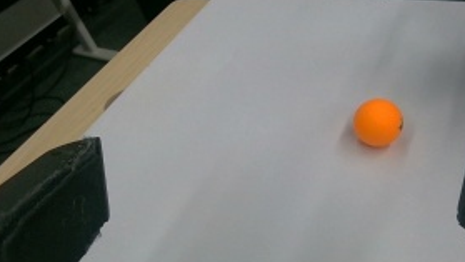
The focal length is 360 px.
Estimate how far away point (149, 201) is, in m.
0.326
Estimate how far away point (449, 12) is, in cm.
42.0
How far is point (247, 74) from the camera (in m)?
0.418
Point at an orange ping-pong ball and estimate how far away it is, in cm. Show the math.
Position in the image: (379, 114)
Edges: (354, 122), (402, 122)
Apparent span = 402 - 354 = 48 px
Physical span ≈ 3.8 cm
Distance = focal length × physical span / apparent span = 360 × 3.8 / 48 = 28.5 cm
